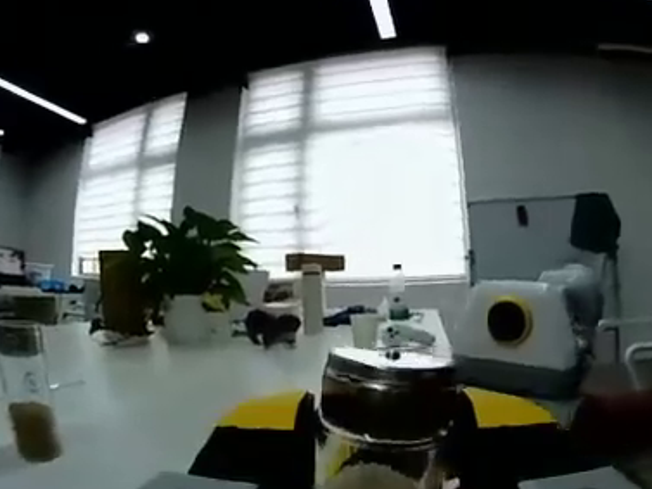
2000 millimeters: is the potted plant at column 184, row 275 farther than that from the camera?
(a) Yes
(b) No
b

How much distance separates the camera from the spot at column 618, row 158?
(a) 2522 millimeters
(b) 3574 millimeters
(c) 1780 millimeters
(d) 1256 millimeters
c

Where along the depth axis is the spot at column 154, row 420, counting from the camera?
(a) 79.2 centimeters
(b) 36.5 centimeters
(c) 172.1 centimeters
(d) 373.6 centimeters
b

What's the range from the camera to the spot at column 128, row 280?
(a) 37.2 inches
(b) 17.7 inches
a

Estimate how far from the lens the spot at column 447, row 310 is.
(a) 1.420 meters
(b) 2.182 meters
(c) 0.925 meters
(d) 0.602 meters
b

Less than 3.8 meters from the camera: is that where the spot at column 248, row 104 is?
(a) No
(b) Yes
b

